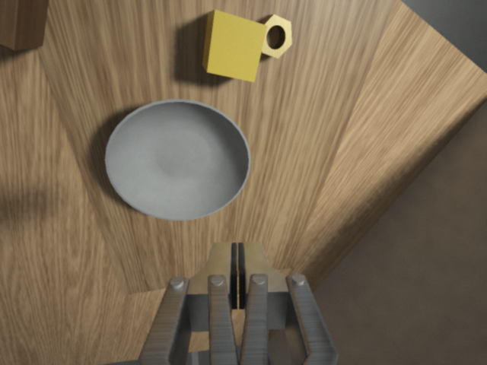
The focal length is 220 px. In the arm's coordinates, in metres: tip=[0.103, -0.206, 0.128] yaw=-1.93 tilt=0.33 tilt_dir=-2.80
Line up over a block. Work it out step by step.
Block: pixel (233, 46)
Going straight down, the gripper lands at: (199, 115)
Gap right in the picture ≈ 0.039 m
Gap up in the picture ≈ 0.081 m
Picture right, in the arm's axes = (cos(yaw), sin(yaw)) = (cos(-1.93), sin(-1.93)) = (-0.352, -0.936)
Picture up, in the arm's axes = (-sin(yaw), cos(yaw)) = (0.936, -0.352)
Move = gap right · picture right + gap up · picture up = 0.039 · (-0.352, -0.936) + 0.081 · (0.936, -0.352) = (0.062, -0.065) m
New position = tip + move = (0.103, -0.206) + (0.062, -0.065) = (0.165, -0.271) m
Distance to move = √(0.062² + (-0.065)²) = 0.090 m
Already lined up (within 0.02 m)? 0.090 ≥ 0.02, so no
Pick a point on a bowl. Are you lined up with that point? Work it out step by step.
Bowl: pixel (177, 160)
Going straight down, the gripper lands at: (199, 115)
Gap right in the picture ≈ -0.039 m
Gap up in the picture ≈ -0.069 m
Picture right, in the arm's axes = (cos(yaw), sin(yaw)) = (cos(-1.93), sin(-1.93)) = (-0.352, -0.936)
Picture up, in the arm's axes = (-sin(yaw), cos(yaw)) = (0.936, -0.352)
Move = gap right · picture right + gap up · picture up = -0.039 · (-0.352, -0.936) + (-0.069) · (0.936, -0.352) = (-0.051, 0.061) m
New position = tip + move = (0.103, -0.206) + (-0.051, 0.061) = (0.052, -0.145) m
Distance to move = √((-0.051)² + 0.061²) = 0.080 m
Lined up (within 0.02 m)? 0.080 ≥ 0.02, so no
